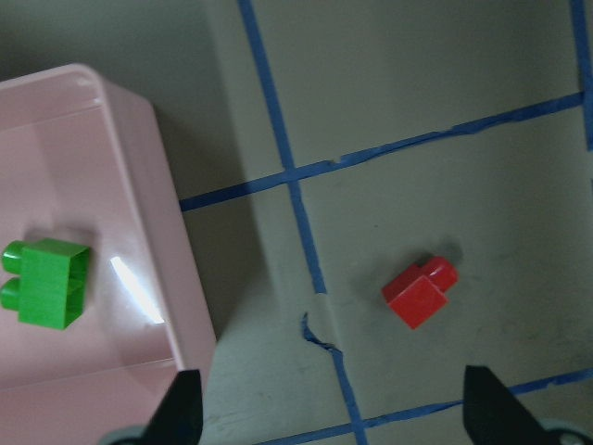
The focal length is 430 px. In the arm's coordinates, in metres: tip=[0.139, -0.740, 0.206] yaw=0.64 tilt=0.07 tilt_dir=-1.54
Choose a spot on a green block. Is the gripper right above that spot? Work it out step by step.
Green block: at (46, 296)
Where the gripper would land: (322, 256)
Offset right in the picture ≈ -0.217 m
Offset up in the picture ≈ -0.022 m
Picture right, in the arm's axes = (cos(yaw), sin(yaw)) = (cos(0.64), sin(0.64)) = (0.802, 0.597)
Picture up, in the arm's axes = (-sin(yaw), cos(yaw)) = (-0.597, 0.802)
Move = offset right × picture right + offset up × picture up = -0.217 × (0.802, 0.597) + (-0.022) × (-0.597, 0.802) = (-0.161, -0.147) m
Goal = tip + move = (0.139, -0.740) + (-0.161, -0.147) = (-0.022, -0.887) m
Length of the move = √((-0.161)² + (-0.147)²) = 0.218 m
Lined up (within 0.02 m)? 0.218 ≥ 0.02, so no
